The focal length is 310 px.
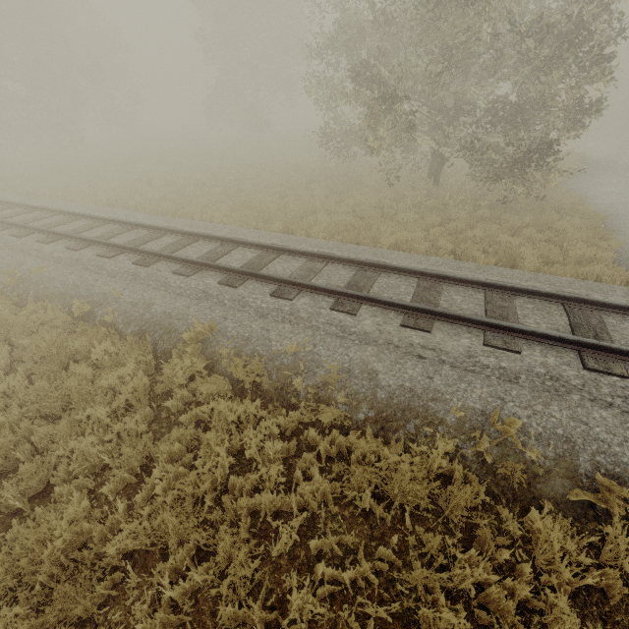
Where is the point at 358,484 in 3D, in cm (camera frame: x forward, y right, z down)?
(383, 53, 206)

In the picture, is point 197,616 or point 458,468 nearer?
point 197,616

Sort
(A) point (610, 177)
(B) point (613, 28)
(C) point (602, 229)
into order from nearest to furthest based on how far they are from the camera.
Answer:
(B) point (613, 28), (C) point (602, 229), (A) point (610, 177)

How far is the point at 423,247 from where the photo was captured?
9211 millimetres

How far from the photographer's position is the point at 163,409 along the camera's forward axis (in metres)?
5.21

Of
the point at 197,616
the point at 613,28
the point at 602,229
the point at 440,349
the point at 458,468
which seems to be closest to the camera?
the point at 197,616

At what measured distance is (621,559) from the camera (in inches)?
135

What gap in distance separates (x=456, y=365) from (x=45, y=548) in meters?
5.71

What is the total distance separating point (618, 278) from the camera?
741cm

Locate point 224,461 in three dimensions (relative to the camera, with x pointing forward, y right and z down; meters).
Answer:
(3.95, -1.13, 1.85)

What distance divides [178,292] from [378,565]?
630 centimetres

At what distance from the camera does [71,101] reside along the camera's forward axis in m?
26.7

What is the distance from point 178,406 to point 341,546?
3.18 meters

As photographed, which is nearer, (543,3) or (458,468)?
(458,468)

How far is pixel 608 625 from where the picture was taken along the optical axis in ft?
9.87

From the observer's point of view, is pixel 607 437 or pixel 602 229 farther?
pixel 602 229

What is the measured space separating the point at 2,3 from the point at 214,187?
992 inches

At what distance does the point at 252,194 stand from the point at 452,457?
14405 millimetres

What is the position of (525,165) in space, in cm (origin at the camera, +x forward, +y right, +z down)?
(1105, 741, -523)

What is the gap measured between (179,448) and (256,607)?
2.15m

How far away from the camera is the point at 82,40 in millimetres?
31625

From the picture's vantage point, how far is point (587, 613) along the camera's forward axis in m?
3.08

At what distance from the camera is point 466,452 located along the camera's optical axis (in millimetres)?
4164
